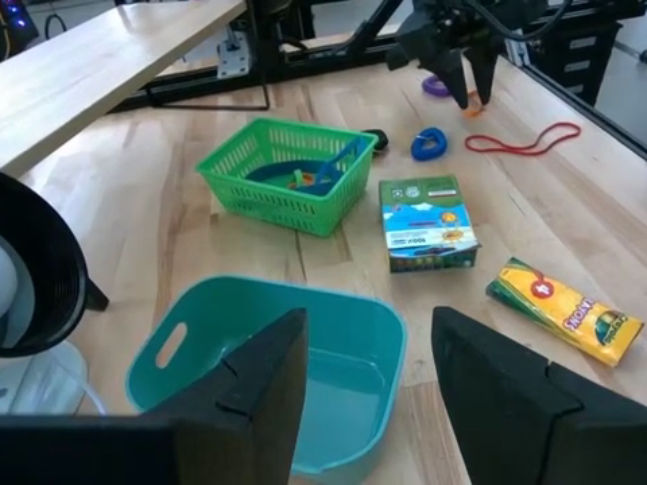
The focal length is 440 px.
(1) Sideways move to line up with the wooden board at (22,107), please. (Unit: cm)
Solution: 26.9 to the left
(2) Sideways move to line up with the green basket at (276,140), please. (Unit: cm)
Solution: 7.4 to the left
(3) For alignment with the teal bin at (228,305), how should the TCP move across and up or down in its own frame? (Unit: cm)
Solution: 8.4 to the left, 8.8 down
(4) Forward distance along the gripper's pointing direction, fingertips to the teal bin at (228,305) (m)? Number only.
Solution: 0.178
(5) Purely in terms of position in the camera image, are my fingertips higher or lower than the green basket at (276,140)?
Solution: Lower.
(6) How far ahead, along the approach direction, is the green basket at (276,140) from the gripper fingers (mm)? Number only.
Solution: 403
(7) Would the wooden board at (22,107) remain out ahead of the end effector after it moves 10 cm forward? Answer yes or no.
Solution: Yes.
